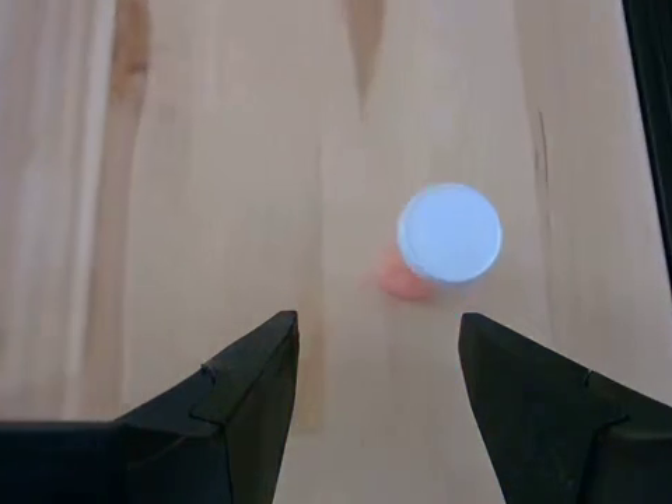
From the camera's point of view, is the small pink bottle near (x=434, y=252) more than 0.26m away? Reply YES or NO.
NO
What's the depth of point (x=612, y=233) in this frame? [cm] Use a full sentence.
Point (x=612, y=233) has a depth from the camera of 19.1cm.
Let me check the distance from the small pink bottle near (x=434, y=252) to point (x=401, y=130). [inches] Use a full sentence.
The 3D distance between the small pink bottle near (x=434, y=252) and point (x=401, y=130) comes to 3.8in.
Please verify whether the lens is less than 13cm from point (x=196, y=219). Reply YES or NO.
NO
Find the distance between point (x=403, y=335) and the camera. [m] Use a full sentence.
The depth of point (x=403, y=335) is 0.178m.
